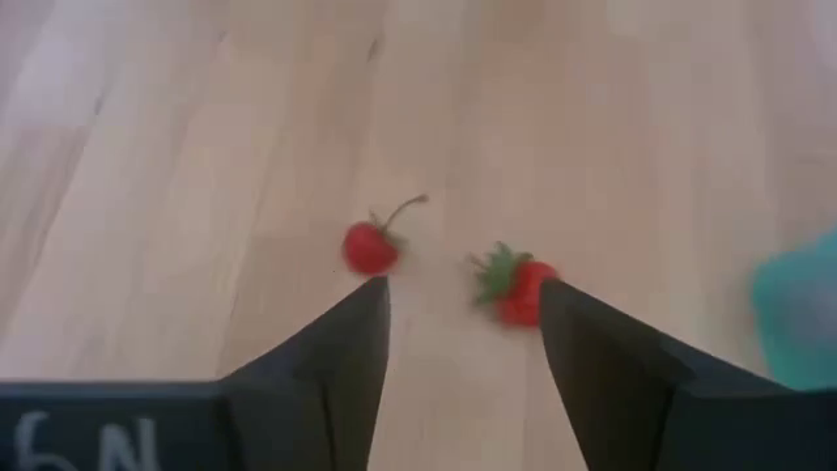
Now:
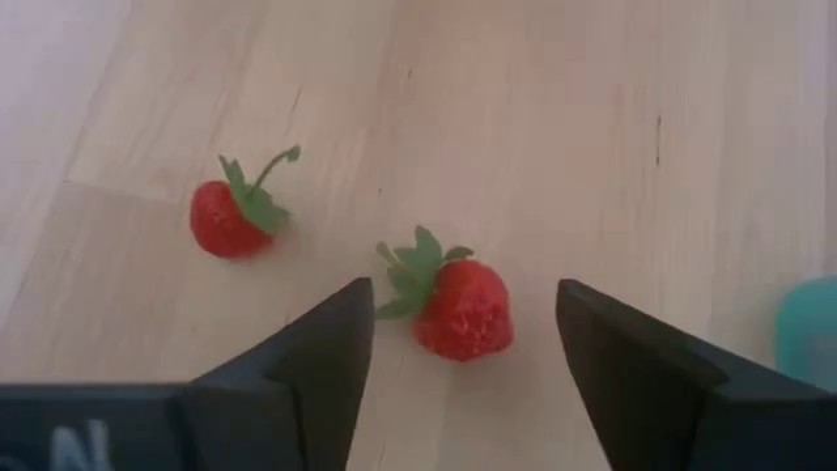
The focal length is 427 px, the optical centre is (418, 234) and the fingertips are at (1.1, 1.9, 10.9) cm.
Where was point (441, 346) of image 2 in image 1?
[518, 318]
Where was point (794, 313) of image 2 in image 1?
[765, 283]
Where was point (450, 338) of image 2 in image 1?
[525, 312]
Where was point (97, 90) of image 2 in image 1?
[265, 175]
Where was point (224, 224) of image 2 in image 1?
[371, 249]
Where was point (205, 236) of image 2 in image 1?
[357, 259]
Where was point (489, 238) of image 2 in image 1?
[538, 246]
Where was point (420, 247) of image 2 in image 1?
[501, 254]
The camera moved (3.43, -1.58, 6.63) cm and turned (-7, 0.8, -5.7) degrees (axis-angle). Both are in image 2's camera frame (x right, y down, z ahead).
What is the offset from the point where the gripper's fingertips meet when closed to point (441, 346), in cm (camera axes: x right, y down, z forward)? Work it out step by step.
Match in image 1: (518, 318)
Lens distortion: small
With the camera's turn undone = (518, 318) rotated by (7, -0.8, 5.7) degrees = (504, 274)
Parallax in y = 274 - 346 = -72 px
Pixels from centre = 274 - 234 = 40 px
Depth = (focal length · move down - pixels from centre · move ahead) / parallax = (427 · (-1.58) - 40 · 6.63) / (-72) = (-674.66 - 265.2) / (-72) = -939.86 / (-72) = 13.1 cm
Right of the camera = (x - centre x) · depth / focal length = (441 - 418) · 13.1 / 427 = 0.7 cm
Down from the camera = (y - centre y) · depth / focal length = (346 - 234) · 13.1 / 427 = 3.4 cm
Offset = (right, down, depth) - fingertips = (0.7, 3.4, 13.1) - (1.1, 1.9, 10.9) = (-0.4, 1.5, 2.2) cm
Between the fingers? no
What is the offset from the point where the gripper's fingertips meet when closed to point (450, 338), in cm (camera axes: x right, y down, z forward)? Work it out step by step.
Match in image 1: (525, 312)
Lens distortion: small
With the camera's turn undone = (525, 312) rotated by (7, -0.8, 5.7) degrees = (511, 269)
Parallax in y = 269 - 338 = -69 px
Pixels from centre = 269 - 234 = 35 px
Depth = (focal length · move down - pixels from centre · move ahead) / parallax = (427 · (-1.58) - 35 · 6.63) / (-69) = (-674.66 - 232.05) / (-69) = -906.71 / (-69) = 13.1 cm
Right of the camera = (x - centre x) · depth / focal length = (450 - 418) · 13.1 / 427 = 1.0 cm
Down from the camera = (y - centre y) · depth / focal length = (338 - 234) · 13.1 / 427 = 3.2 cm
Offset = (right, down, depth) - fingertips = (1.0, 3.2, 13.1) - (1.1, 1.9, 10.9) = (-0.1, 1.3, 2.2) cm
Between the fingers? no
